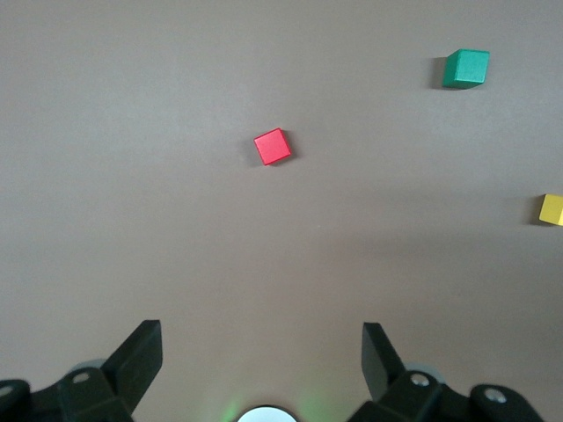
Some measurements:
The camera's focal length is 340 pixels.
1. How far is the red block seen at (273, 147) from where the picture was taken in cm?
57.2
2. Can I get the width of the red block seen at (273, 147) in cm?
5.0
